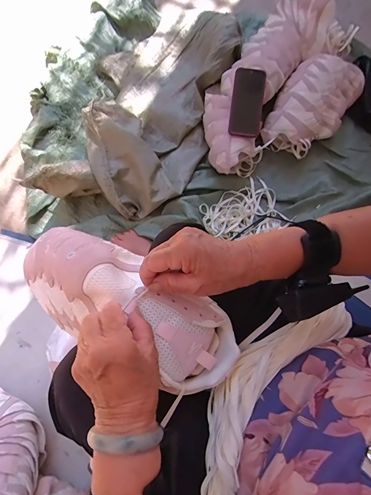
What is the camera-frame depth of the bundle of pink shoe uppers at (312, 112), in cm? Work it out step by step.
Opposite edges: (340, 57), (279, 150)
Actual size parallel to the image plane ≈ 33.8 cm
Size in pixels = √((340 - 279)² + (150 - 57)²) = 111 px
Focal length ≈ 280 px
Distance from the camera = focal length × actual size / size in pixels = 280 × 33.8 / 111 = 85.3 cm
